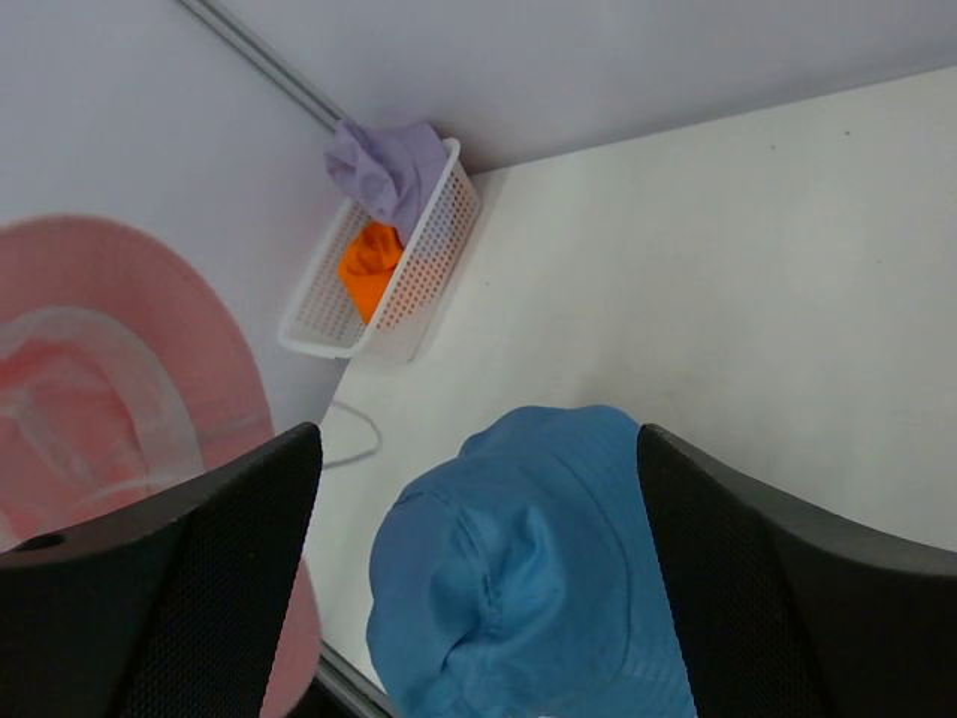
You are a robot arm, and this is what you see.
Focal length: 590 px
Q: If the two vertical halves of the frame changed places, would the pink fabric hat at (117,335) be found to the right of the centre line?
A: yes
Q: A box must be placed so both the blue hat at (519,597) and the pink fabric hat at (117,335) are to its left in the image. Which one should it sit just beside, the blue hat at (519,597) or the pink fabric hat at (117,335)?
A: the blue hat
